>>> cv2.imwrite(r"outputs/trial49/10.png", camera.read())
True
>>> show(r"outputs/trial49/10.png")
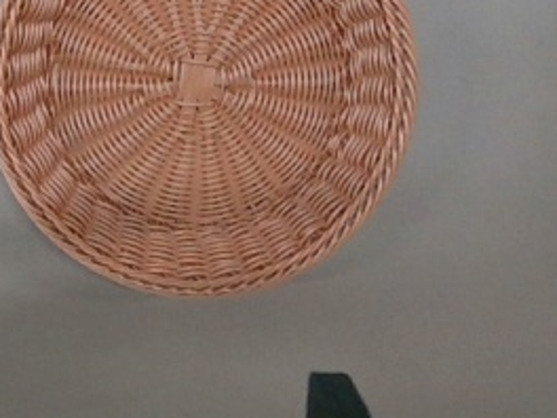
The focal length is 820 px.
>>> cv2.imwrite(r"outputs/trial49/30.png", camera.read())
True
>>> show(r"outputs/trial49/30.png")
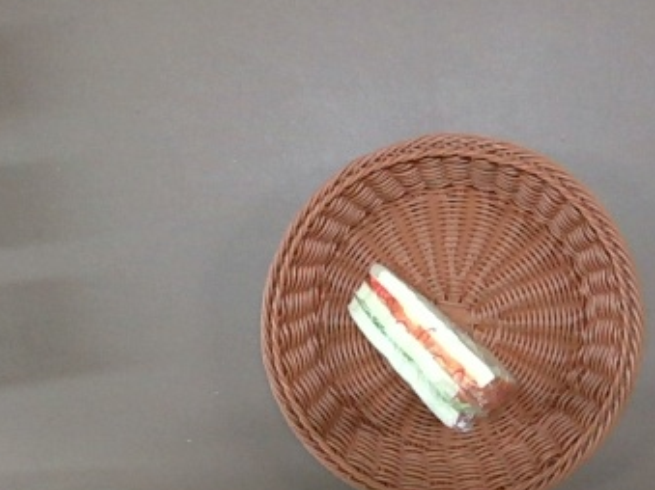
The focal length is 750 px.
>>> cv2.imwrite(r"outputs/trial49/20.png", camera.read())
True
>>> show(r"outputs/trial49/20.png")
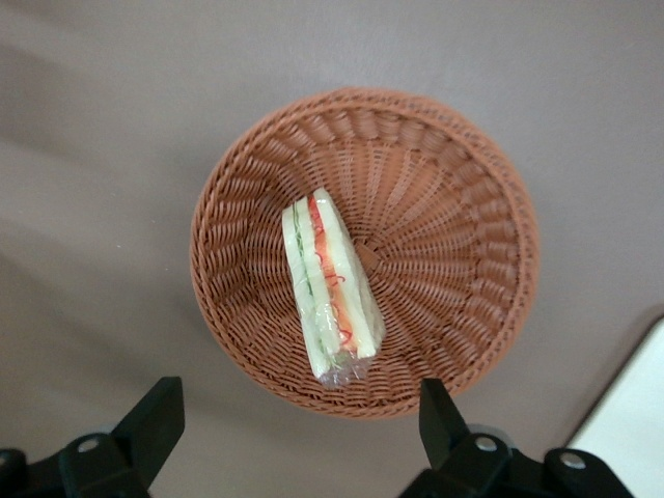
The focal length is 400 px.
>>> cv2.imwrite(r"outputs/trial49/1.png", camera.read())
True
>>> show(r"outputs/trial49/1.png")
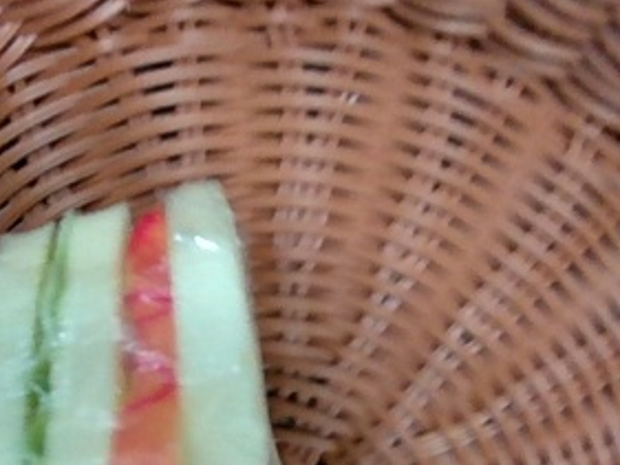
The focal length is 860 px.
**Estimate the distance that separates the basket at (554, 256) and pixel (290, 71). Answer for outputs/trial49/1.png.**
~6.7cm.

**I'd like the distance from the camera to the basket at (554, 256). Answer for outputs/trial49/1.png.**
~18.6cm.

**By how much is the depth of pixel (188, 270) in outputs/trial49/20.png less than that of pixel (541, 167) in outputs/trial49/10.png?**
25.2cm.

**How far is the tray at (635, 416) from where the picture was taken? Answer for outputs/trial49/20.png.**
~41.7cm.

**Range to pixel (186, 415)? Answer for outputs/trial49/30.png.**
~64.9cm.

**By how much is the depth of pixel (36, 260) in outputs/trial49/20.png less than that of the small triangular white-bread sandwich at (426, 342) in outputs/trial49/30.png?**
11.3cm.

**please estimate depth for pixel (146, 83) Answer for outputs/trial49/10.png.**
~58.4cm.

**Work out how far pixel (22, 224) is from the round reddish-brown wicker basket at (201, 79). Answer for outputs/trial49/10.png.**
~17.3cm.

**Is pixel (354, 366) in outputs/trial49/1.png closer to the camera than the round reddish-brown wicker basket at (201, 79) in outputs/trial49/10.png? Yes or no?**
Yes.

